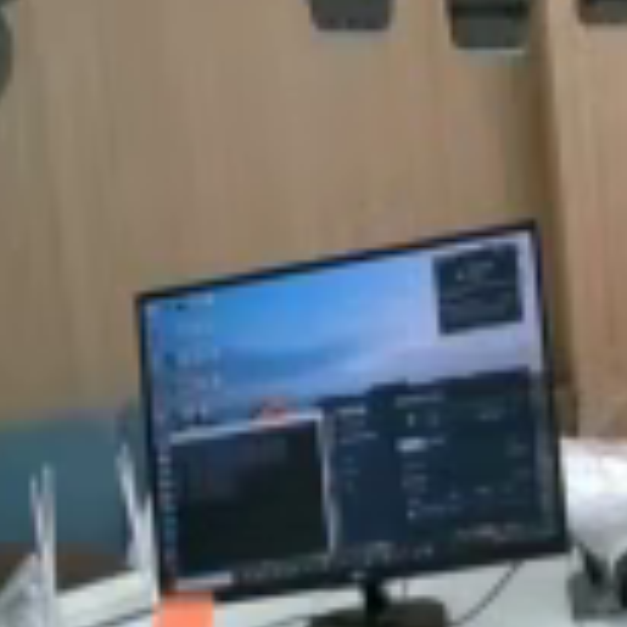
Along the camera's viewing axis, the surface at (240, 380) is 1107 millimeters out.
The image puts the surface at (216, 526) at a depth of 1104 millimeters.
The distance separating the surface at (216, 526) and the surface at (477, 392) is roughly 364 millimeters.
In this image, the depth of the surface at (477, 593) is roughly 1164 millimeters.
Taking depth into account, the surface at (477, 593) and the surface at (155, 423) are 481 millimeters apart.
